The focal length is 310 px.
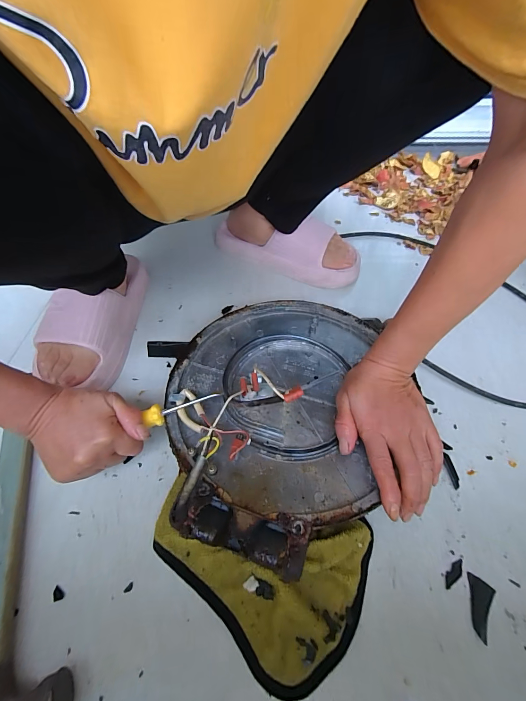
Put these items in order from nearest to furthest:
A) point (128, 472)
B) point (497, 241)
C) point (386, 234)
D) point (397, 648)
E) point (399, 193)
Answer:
point (497, 241)
point (397, 648)
point (128, 472)
point (386, 234)
point (399, 193)

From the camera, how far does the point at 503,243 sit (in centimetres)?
23.5

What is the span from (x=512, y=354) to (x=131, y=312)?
0.555 metres

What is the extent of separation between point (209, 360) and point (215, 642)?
270mm

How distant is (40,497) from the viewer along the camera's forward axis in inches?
13.27

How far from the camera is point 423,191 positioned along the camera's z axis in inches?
27.74

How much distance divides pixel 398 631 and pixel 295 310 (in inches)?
13.80

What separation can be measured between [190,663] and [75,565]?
0.135 m

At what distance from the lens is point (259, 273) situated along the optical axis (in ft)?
1.788

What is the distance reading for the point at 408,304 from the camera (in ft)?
1.007

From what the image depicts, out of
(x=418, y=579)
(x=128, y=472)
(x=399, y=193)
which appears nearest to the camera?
(x=418, y=579)

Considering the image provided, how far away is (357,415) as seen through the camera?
317 millimetres

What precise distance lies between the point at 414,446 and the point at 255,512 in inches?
6.26

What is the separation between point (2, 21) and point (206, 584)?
368mm

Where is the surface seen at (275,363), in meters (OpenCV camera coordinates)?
(0.016, 0.017, 0.393)

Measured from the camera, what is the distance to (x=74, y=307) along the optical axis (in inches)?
15.52

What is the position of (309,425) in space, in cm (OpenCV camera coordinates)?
(5.1, 8.1, 34.2)

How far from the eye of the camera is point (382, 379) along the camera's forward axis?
326 millimetres

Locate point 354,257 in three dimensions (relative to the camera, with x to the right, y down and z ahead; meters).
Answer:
(0.153, -0.156, 0.528)

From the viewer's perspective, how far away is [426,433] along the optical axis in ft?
1.004

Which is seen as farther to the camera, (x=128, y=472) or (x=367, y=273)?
(x=367, y=273)

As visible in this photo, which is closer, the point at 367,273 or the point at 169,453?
the point at 169,453

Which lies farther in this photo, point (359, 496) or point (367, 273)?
point (367, 273)
